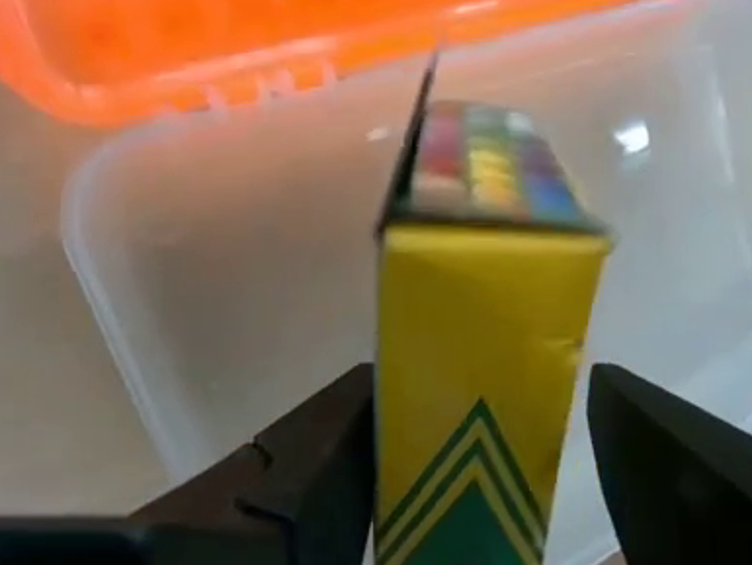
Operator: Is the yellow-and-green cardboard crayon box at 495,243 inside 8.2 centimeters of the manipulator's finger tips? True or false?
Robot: true
